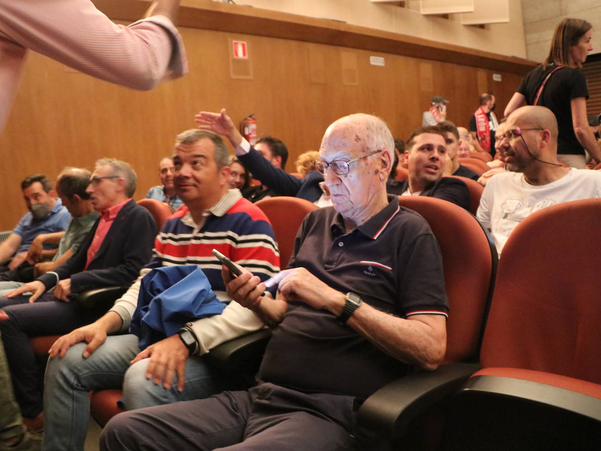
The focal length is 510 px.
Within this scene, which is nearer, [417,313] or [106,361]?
[417,313]

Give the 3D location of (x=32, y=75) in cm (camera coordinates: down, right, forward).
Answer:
(-154, -276, 528)

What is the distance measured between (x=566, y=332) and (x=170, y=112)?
18.9ft

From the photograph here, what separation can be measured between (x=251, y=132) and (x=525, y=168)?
5049 mm

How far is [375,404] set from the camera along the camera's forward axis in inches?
43.1

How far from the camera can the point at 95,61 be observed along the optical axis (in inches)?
38.8

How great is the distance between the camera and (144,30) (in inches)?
40.4

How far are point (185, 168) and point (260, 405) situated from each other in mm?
1071

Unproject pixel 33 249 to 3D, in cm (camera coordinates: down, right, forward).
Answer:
(17, -184, 355)

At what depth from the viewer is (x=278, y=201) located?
7.18ft

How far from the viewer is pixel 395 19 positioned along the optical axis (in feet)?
29.5

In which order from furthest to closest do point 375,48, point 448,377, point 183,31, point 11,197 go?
point 375,48, point 183,31, point 11,197, point 448,377

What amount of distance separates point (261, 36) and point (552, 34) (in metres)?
7.98

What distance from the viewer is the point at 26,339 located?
2363 millimetres

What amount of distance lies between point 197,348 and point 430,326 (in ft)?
2.41

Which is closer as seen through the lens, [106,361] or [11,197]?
[106,361]

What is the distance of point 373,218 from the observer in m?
1.50

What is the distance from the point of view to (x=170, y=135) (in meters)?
6.28

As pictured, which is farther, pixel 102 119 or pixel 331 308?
pixel 102 119

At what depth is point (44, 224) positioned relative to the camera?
4.00 metres

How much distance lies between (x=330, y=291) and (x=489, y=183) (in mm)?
1276

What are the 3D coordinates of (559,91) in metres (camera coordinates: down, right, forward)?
(-0.78, 1.51, 2.99)

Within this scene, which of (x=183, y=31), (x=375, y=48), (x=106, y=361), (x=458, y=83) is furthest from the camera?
(x=458, y=83)
